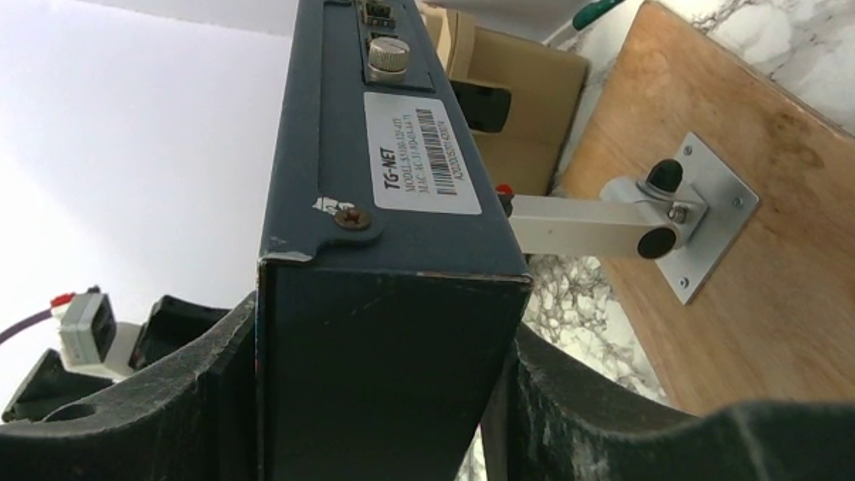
Operator: Sorting the image centre and the grey metal bracket at pixel (689, 266) by x descending, which comes first, the object or the centre?
A) the object
B) the centre
Robot: A
Operator: Which side should I shove the grey metal bracket at pixel (689, 266) from, right or left, so it slides out of the frame across the closer side edge?
A) right
B) left
Robot: B
